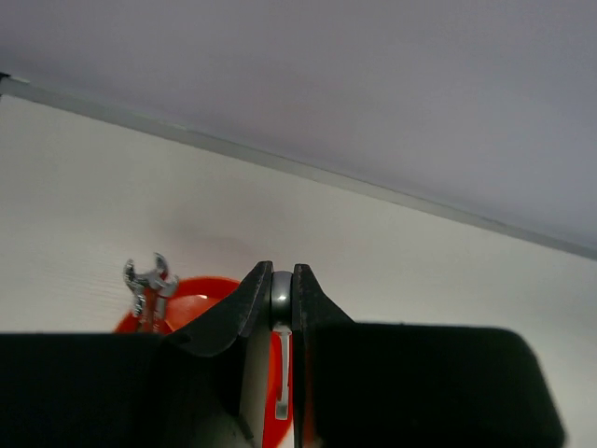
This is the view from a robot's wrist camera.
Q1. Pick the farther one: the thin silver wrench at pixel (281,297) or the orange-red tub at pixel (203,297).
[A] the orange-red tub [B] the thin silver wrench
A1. A

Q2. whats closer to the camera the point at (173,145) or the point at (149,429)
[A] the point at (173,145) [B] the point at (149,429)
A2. B

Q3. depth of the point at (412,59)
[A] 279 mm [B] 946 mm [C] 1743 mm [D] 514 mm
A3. A

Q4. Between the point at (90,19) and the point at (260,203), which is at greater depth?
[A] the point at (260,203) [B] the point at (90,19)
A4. A

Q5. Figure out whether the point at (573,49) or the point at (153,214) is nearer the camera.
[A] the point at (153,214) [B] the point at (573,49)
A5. B

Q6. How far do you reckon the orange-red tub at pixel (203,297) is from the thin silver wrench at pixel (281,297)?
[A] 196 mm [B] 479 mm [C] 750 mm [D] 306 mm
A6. A

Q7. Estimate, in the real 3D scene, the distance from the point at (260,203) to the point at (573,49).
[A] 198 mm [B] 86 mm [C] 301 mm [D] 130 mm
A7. C

